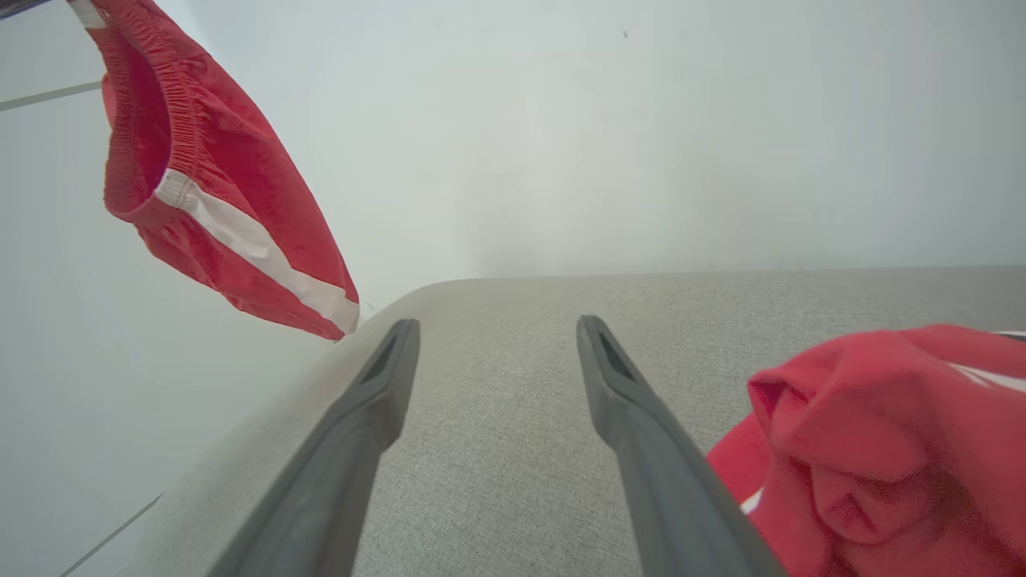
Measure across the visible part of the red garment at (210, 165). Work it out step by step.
Actual span ≈ 13.6 cm
Edge pixels: (139, 232), (263, 117)
Span in the image = √((263 - 139)² + (232 - 117)²) = 169 px
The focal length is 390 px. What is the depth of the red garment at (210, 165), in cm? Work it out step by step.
Depth = focal length × actual span / span in the image = 390 × 13.6 / 169 = 31.4 cm
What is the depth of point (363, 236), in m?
1.005
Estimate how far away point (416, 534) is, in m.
0.250
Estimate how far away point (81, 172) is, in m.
0.695
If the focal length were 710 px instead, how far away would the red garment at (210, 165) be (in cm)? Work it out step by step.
Depth = focal length × actual span / span in the image = 710 × 13.6 / 169 = 57.1 cm
